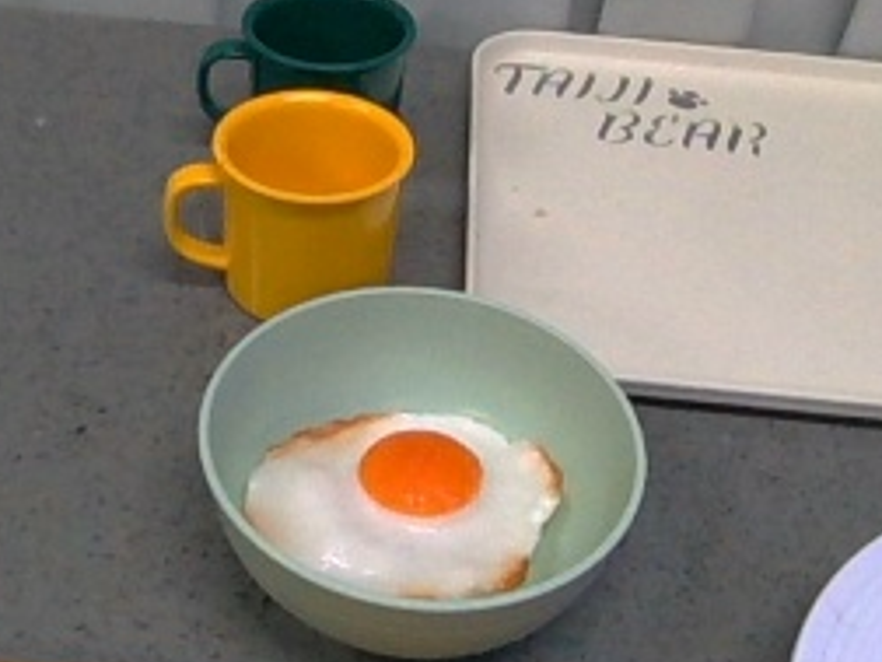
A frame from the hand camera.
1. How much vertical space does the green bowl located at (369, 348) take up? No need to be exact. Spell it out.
fifty-five millimetres
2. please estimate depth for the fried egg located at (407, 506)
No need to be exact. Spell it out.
four hundred thirty-seven millimetres
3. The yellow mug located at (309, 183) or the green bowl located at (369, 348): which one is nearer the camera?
the green bowl
